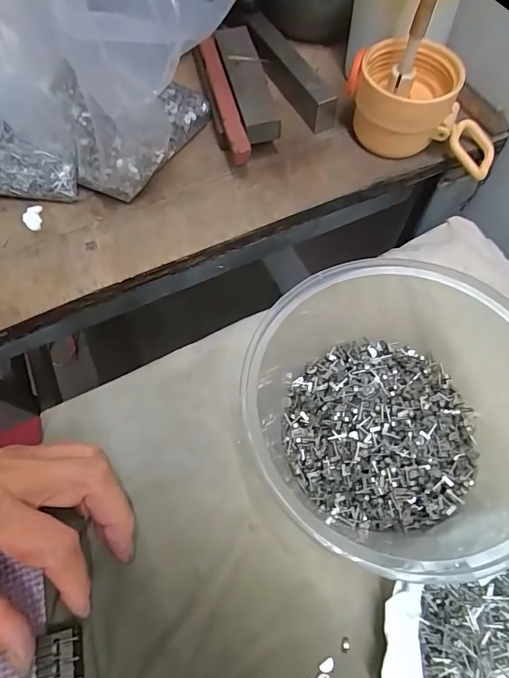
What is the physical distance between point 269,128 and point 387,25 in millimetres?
111

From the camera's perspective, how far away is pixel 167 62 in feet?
0.85

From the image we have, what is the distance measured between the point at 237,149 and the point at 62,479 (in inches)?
8.53

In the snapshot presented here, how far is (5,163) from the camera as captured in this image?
294 millimetres

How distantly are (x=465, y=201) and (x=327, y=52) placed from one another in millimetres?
167

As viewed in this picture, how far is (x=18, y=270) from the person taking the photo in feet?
0.90

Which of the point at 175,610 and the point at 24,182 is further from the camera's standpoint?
the point at 24,182

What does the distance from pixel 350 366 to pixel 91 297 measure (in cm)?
16.3

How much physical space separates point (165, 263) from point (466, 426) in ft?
0.66

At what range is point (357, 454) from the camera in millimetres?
230

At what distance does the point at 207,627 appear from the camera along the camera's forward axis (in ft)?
0.69

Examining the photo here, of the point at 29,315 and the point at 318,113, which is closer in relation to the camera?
the point at 29,315

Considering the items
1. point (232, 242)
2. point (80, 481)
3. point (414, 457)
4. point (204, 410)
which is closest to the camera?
point (80, 481)

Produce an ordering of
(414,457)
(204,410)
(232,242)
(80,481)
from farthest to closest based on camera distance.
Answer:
1. (232,242)
2. (204,410)
3. (414,457)
4. (80,481)

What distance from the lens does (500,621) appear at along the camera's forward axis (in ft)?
0.67

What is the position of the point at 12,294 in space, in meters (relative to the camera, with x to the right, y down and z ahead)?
(-0.148, -0.027, 0.267)

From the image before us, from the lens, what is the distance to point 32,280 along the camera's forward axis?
270 millimetres

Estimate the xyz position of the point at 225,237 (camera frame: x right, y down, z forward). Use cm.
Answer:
(-1.9, -6.6, 28.3)

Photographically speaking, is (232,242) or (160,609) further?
(232,242)

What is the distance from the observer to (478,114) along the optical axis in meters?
0.32

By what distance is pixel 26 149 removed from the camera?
0.965 ft

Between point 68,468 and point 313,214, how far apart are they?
0.711 feet

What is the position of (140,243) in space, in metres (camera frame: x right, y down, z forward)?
(-0.074, -0.062, 0.284)
